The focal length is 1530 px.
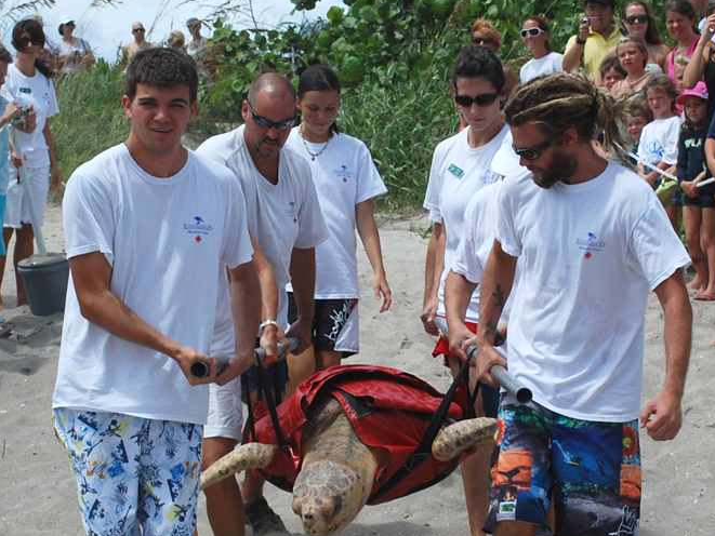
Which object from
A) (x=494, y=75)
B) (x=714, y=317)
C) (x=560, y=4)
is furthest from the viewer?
(x=560, y=4)

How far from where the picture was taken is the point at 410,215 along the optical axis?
12.7 m

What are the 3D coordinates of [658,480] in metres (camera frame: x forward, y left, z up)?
(7.12, -1.41, -1.00)

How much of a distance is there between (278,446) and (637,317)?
1399 millimetres

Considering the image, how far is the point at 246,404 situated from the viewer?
5.74m

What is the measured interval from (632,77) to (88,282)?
630 cm

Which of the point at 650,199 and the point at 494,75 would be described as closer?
the point at 650,199

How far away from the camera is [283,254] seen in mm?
5904

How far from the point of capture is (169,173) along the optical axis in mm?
4590

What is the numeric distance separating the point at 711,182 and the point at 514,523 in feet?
15.8

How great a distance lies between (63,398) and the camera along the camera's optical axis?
14.7ft

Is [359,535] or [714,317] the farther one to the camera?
[714,317]

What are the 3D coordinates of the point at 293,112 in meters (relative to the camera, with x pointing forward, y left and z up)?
(5.73, 0.24, 0.58)

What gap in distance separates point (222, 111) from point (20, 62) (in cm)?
500

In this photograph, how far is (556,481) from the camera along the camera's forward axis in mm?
4646

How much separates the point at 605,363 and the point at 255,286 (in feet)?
3.76

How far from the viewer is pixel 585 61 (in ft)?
35.3

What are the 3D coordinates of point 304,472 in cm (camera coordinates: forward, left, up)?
(484, 17, -65)

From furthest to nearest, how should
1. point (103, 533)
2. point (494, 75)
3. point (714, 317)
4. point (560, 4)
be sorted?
1. point (560, 4)
2. point (714, 317)
3. point (494, 75)
4. point (103, 533)

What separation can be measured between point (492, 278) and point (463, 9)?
9.01 m

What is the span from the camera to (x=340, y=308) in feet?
21.0

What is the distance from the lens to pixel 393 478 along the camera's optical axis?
5.07 meters

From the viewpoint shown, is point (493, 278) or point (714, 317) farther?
point (714, 317)
